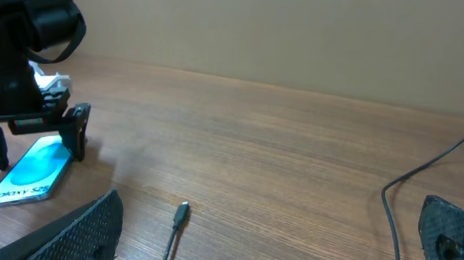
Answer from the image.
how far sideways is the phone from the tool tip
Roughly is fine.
Left 296 mm
